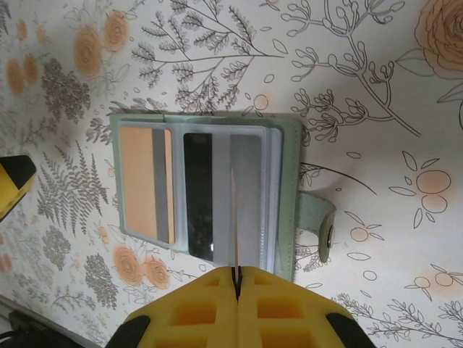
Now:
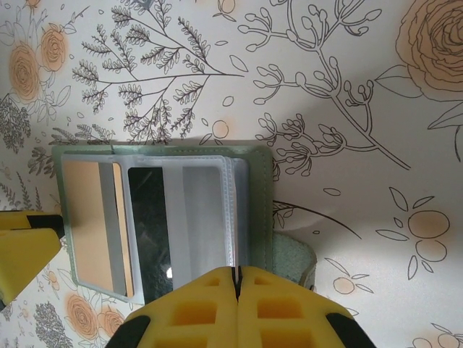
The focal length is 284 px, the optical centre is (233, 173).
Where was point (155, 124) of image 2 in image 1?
[203, 98]
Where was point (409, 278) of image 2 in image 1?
[415, 227]
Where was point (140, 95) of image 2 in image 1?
[192, 72]
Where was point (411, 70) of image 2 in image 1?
[426, 53]
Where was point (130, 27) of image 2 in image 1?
[186, 14]
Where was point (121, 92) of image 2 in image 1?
[175, 70]
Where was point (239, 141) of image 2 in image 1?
[276, 112]
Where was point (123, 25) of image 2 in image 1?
[179, 12]
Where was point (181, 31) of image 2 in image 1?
[231, 18]
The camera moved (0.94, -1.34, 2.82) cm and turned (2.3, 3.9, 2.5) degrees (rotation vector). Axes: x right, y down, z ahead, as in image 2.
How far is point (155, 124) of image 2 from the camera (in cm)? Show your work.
In image 1: (203, 98)
Lens distortion: small
Corrected for the turn = (203, 98) rotated by (-2.3, -3.9, -2.5) degrees = (181, 111)
Parallax in x = 181 - 155 = 26 px
Pixels from centre = 181 - 233 = -52 px
Depth = (focal length × move right - pixels from centre × move ahead) / parallax = (284 × 0.94 - (-52) × 2.82) / 26 = (266.96 - (-146.64)) / 26 = 413.6 / 26 = 15.9 cm
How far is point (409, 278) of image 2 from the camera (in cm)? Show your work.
In image 1: (415, 227)
Lens distortion: small
Corrected for the turn = (415, 227) rotated by (-2.3, -3.9, -2.5) degrees = (392, 229)
Parallax in y = 229 - 278 = -49 px
Pixels from centre = 229 - 173 = 56 px
Depth = (focal length × move down - pixels from centre × move ahead) / parallax = (284 × (-1.34) - 56 × 2.82) / (-49) = (-380.56 - 157.92) / (-49) = -538.48 / (-49) = 11.0 cm
